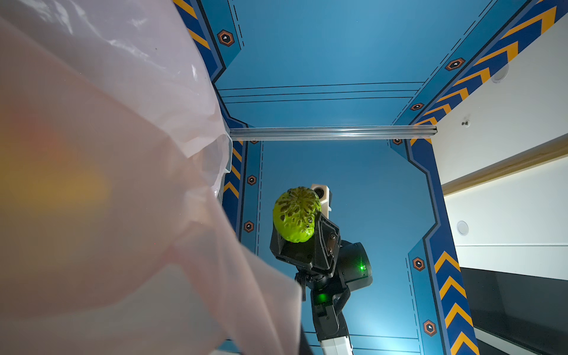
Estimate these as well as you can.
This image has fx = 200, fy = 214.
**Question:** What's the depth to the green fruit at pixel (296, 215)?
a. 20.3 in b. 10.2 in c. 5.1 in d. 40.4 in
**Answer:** b. 10.2 in

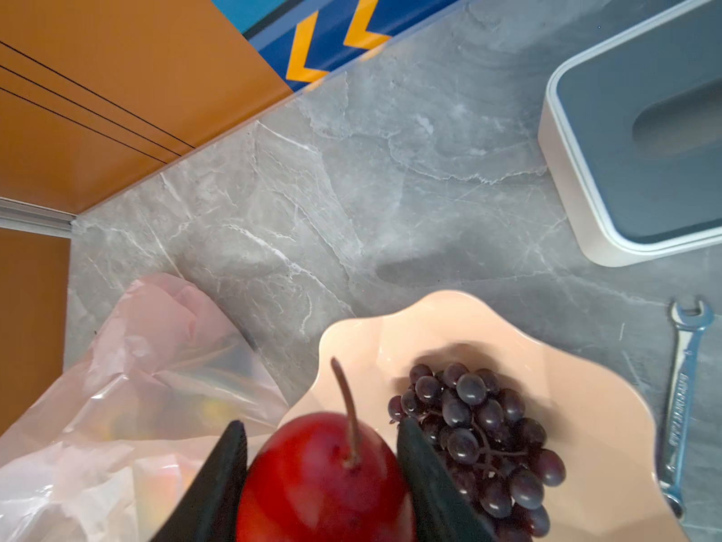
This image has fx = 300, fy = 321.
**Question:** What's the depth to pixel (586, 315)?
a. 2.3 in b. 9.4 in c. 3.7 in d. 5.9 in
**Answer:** b. 9.4 in

